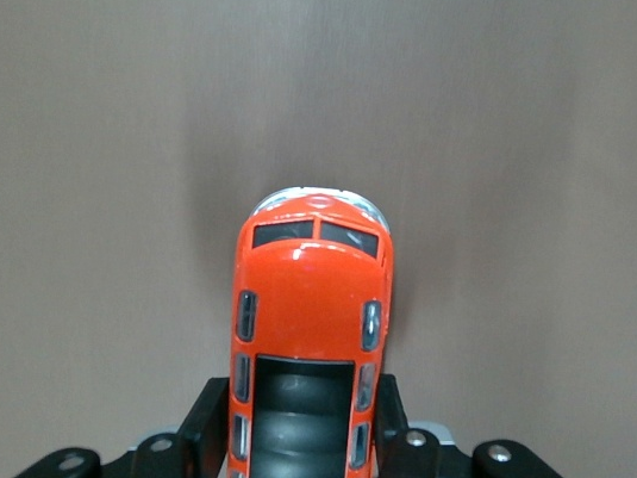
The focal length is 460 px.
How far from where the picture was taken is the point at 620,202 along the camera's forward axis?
16.4 cm

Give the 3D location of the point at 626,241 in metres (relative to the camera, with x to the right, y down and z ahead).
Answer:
(0.114, 0.001, 0.166)

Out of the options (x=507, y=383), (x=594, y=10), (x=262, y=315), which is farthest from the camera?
(x=507, y=383)

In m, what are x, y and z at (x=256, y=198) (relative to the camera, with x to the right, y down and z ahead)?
(-0.023, -0.015, 0.170)

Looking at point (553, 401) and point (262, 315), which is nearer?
point (262, 315)

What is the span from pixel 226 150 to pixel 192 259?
1.68 inches

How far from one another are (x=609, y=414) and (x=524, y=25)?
15.0 centimetres

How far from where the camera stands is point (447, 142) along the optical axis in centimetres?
16.3

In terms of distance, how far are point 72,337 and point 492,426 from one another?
0.17 meters

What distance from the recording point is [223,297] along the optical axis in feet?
0.58

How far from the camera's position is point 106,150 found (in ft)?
0.56

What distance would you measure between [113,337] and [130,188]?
59 millimetres

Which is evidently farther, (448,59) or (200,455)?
(448,59)

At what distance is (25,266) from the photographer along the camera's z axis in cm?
17.9

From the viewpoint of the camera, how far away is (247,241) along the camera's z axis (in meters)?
0.13

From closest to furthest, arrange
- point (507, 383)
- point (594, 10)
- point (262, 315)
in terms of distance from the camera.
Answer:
point (262, 315)
point (594, 10)
point (507, 383)

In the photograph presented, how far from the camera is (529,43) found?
15.6cm

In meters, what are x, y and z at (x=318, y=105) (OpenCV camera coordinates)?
(0.000, -0.048, 0.164)

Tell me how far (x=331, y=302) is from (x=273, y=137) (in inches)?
2.78

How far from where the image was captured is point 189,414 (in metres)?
0.14

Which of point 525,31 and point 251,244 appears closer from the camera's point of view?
point 251,244

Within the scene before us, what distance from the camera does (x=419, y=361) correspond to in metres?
0.18
